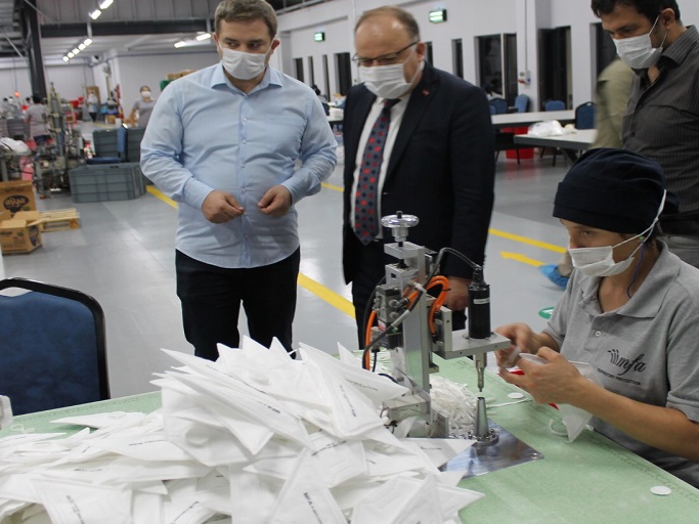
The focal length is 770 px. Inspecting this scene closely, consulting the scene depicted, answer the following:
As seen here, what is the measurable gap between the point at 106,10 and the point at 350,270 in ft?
73.3

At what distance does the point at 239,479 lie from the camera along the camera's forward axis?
1093mm

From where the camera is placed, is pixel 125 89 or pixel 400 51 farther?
pixel 125 89

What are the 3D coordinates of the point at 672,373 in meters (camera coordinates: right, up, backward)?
(0.59, -0.20, -1.39)

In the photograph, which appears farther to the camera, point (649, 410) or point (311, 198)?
point (311, 198)

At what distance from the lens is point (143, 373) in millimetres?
3747

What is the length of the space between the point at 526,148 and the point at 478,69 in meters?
3.34

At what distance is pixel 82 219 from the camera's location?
849 cm

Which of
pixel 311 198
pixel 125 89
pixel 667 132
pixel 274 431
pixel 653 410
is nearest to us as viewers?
pixel 274 431

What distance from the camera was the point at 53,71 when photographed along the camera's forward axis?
36.8m

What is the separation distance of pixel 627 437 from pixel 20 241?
6317mm

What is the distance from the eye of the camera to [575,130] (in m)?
7.75

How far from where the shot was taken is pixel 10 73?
115 ft

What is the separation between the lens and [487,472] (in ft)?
4.37

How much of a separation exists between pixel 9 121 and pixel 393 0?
778 centimetres

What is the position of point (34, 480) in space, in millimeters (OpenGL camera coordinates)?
(-461, -320, -1150)

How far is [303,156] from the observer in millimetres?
2575

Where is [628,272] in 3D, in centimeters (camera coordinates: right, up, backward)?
(55, -2, -149)

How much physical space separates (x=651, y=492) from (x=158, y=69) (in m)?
28.8

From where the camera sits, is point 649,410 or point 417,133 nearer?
point 649,410

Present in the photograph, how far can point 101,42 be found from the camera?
2643 centimetres

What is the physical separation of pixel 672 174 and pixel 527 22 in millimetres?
10840

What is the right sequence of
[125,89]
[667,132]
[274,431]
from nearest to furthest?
1. [274,431]
2. [667,132]
3. [125,89]
